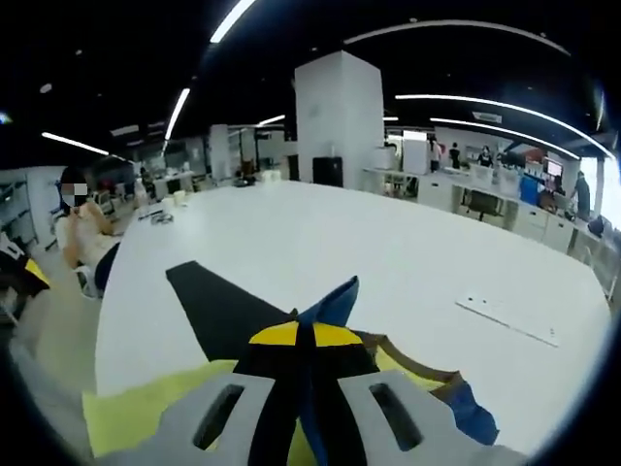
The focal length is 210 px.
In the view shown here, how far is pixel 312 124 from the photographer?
109.75 inches

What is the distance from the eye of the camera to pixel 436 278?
355mm

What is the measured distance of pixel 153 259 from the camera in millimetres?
463

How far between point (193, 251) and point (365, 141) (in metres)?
2.808

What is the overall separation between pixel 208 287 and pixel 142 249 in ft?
1.312

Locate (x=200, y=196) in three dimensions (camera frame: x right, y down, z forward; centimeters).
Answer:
(-70.2, -24.7, 121.6)

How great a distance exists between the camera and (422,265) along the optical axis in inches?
15.83

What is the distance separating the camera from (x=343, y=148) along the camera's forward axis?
2.542 m

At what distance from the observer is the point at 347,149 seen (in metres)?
2.505

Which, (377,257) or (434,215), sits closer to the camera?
(377,257)

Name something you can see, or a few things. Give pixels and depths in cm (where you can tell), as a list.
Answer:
- dark sleeve (219, 306): 31.6 cm
- blue sleeve (335, 300): 13.2 cm
- white pillar (340, 117): 241.5 cm
- flat white strip (509, 320)

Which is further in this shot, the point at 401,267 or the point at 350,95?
the point at 350,95

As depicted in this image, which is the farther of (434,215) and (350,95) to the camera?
(350,95)

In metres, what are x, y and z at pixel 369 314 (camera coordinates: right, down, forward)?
(0.097, 0.125, 0.293)

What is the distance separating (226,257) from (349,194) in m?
0.748

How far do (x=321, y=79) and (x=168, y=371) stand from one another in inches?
130.30

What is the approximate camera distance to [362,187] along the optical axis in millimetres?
2825

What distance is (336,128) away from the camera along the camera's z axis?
8.259 ft
